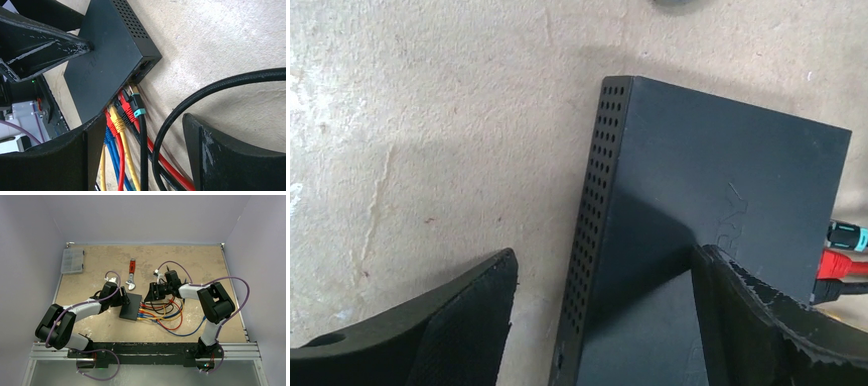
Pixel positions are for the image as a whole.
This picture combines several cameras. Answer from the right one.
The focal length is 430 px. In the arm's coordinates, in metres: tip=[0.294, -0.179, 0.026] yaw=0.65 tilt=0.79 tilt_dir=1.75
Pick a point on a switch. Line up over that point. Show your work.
Switch: pixel (704, 166)
Going straight down, the gripper lands at: (611, 252)
Error right in the image ≈ 0.031 m
Error up in the image ≈ 0.029 m
Image right, in the arm's axes = (cos(yaw), sin(yaw)) = (cos(0.65), sin(0.65)) = (0.796, 0.605)
Image up, in the arm's axes = (-sin(yaw), cos(yaw)) = (-0.605, 0.796)
Move = error right × image right + error up × image up = 0.031 × (0.796, 0.605) + 0.029 × (-0.605, 0.796) = (0.007, 0.042) m
Target = tip + move = (0.294, -0.179) + (0.007, 0.042) = (0.301, -0.137) m
Distance to move = √(0.007² + 0.042²) = 0.043 m
Lined up to begin with (within 0.02 m)? 0.043 ≥ 0.02, so no
